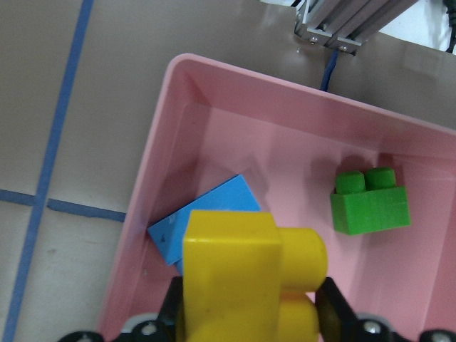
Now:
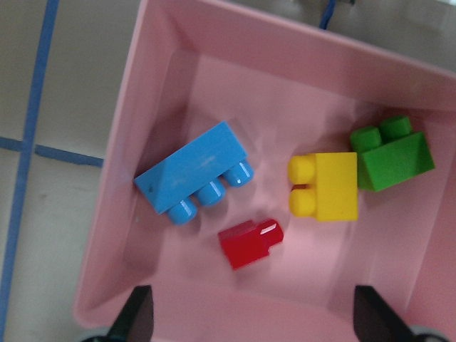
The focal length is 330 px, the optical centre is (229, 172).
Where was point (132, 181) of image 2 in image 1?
[145, 231]
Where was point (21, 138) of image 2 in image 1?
[34, 193]
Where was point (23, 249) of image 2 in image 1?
[31, 307]
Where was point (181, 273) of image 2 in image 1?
hidden
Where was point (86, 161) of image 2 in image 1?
[98, 214]
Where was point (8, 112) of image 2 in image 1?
[19, 166]
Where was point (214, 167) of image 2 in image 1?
hidden
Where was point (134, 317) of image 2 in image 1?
on the gripper
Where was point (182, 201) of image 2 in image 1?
hidden
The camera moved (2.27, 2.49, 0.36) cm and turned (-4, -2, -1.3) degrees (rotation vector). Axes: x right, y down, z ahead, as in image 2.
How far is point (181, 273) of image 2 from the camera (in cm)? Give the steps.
In image 1: hidden, so can't triangulate
Estimated depth ≈ 32.9 cm
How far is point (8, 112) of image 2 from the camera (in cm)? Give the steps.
In image 1: (19, 166)
Lens distortion: small
With the camera's turn undone = (19, 166) rotated by (4, 2, 1.3) degrees = (34, 139)
Disparity in y = 139 - 112 = 27 px
Pixels from centre = 139 - 172 = -33 px
Depth = (focal length × move down - pixels from centre × move ahead) / disparity = (330 × 2.49 - (-33) × 0.36) / 27 = (821.7 - (-11.88)) / 27 = 833.58 / 27 = 30.9 cm
